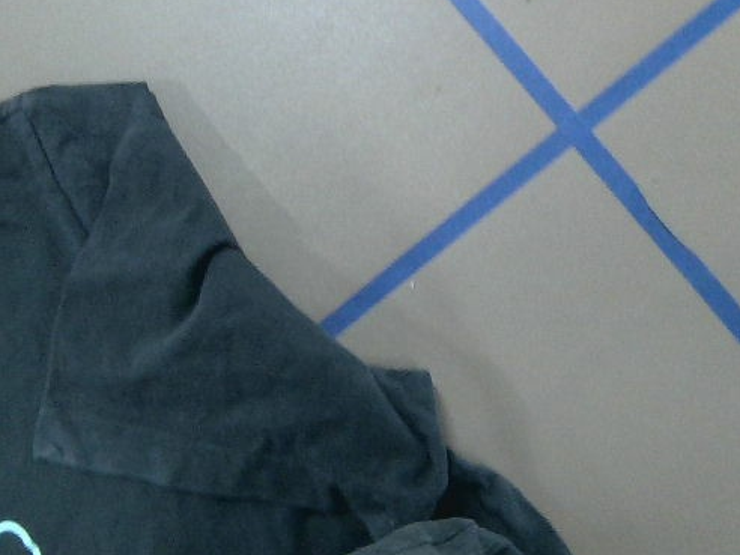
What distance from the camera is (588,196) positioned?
12.10 inches

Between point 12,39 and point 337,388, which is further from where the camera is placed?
point 12,39

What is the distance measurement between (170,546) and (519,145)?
0.240 meters

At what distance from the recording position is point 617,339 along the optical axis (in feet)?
0.998

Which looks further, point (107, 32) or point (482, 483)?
point (107, 32)

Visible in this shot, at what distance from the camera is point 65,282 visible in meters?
0.310

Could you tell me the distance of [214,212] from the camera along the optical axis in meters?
0.308

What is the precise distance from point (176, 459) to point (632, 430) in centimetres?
20.1

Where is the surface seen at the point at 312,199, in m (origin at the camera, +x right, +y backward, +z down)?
(-0.027, -0.320, -0.036)

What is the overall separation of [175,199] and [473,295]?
0.140m

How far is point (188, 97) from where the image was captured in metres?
0.328

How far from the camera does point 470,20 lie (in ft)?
1.037

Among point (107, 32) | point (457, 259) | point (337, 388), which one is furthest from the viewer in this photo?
point (107, 32)

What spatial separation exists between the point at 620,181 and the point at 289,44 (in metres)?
0.161

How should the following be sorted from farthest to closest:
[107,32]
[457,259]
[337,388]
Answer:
[107,32] > [457,259] > [337,388]

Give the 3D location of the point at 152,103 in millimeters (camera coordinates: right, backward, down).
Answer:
(-104, -327, -83)

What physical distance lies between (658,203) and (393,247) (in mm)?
115

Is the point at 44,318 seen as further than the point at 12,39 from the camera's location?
No

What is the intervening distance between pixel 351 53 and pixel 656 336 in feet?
0.604

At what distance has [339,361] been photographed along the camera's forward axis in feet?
0.961

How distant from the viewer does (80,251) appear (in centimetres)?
30.7

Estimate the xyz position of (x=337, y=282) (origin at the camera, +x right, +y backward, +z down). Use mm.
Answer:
(-15, -317, 2)

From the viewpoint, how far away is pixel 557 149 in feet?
1.015
